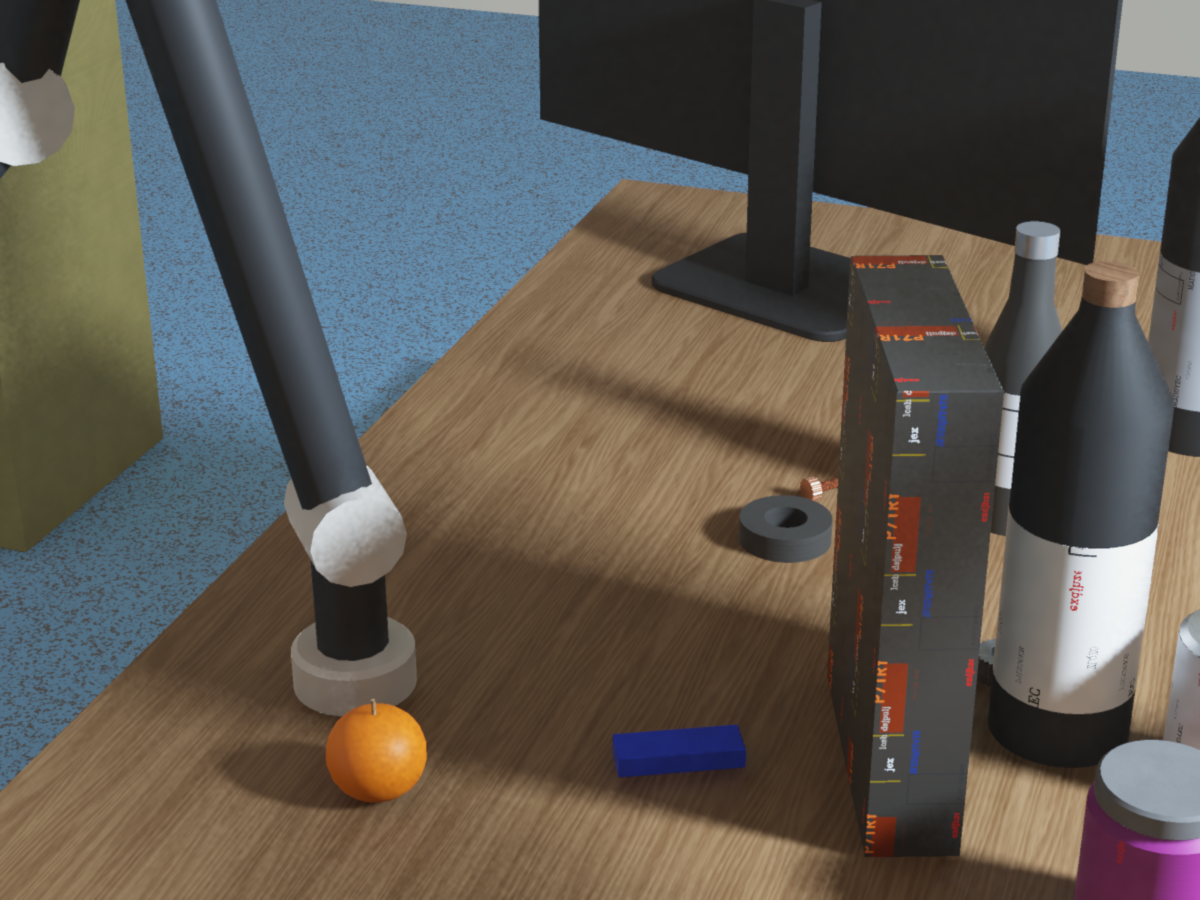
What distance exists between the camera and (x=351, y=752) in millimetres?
1217

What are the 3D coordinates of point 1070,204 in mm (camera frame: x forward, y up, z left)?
(1723, 204, -391)

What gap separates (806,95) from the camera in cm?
183.7

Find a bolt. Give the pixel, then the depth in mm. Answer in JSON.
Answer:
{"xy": [816, 487], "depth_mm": 1572}

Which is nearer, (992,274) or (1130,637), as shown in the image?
(1130,637)

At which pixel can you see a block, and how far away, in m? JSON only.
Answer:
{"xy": [678, 751], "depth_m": 1.267}

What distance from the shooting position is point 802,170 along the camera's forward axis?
1.868 m

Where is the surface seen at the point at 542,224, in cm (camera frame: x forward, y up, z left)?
(464.4, 50.5, 12.9)

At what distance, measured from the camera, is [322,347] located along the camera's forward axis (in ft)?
4.032

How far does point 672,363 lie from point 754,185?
0.206m

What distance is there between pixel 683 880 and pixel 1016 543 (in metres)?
0.282

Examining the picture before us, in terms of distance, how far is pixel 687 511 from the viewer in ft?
5.150

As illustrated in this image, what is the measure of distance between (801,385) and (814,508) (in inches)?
10.04

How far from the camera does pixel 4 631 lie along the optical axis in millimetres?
3121

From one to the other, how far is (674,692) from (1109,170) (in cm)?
387.9

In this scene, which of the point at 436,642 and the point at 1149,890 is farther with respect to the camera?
the point at 436,642

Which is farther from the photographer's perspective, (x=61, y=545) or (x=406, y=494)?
(x=61, y=545)

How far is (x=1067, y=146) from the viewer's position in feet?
5.597

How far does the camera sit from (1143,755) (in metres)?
1.104
